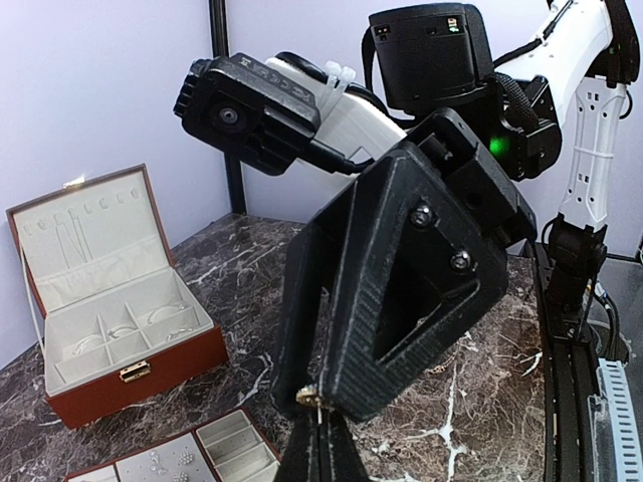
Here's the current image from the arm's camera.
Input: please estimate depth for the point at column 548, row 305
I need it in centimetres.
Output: 43.5 centimetres
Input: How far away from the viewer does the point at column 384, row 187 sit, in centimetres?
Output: 10.3 centimetres
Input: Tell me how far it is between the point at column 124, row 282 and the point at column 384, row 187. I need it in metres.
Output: 0.495 metres
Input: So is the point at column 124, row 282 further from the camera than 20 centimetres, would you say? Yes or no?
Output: yes
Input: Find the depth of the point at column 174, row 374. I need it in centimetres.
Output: 36.8 centimetres
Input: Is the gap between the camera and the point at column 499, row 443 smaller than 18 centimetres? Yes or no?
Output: no
